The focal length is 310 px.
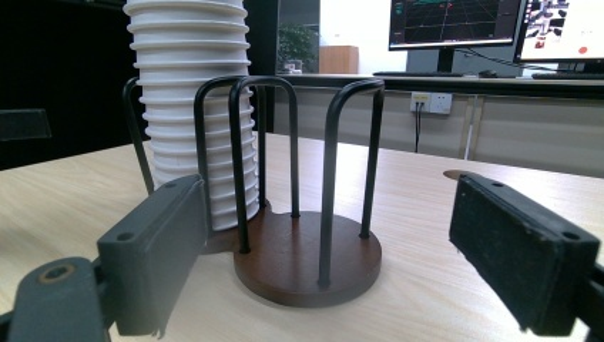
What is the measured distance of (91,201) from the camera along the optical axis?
1.078 feet

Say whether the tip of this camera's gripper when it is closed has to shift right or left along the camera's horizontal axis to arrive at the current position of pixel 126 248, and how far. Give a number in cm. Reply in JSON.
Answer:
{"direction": "left", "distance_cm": 4.5}

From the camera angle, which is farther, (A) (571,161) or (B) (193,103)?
(A) (571,161)

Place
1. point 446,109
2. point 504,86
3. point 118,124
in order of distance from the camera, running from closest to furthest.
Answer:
point 118,124
point 504,86
point 446,109

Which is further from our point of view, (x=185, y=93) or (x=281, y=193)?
(x=281, y=193)

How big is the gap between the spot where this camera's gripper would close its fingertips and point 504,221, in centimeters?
5.9

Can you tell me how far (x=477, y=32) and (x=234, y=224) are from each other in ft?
5.525

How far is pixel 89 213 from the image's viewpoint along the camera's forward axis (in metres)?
0.301

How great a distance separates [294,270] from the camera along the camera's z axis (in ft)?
0.650

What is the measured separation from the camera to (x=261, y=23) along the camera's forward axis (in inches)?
49.57

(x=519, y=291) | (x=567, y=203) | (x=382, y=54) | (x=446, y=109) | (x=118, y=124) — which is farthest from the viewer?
(x=382, y=54)

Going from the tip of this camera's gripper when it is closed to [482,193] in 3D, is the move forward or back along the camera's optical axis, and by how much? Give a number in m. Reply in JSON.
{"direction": "back", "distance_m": 0.042}

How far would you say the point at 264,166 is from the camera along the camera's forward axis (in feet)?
0.910

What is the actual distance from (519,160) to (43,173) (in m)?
1.503

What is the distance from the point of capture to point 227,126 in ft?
0.740

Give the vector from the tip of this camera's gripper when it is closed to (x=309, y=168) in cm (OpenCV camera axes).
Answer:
(0.4, -1.2, 32.2)

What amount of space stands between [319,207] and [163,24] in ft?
0.678

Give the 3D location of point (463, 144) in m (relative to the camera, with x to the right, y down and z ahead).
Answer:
(0.717, -0.119, 1.355)

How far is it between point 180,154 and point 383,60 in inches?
165.87

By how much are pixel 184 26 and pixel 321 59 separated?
4.358m

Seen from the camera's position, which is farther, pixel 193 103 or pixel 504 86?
pixel 504 86

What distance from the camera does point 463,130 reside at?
4.389 ft

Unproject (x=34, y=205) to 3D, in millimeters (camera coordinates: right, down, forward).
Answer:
(-277, 36, 319)

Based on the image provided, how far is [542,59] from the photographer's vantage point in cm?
134.1

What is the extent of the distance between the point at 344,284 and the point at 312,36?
4599 mm

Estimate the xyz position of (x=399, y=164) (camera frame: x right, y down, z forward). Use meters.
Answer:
(0.144, -0.010, 0.452)

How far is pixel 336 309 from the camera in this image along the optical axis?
0.180 meters
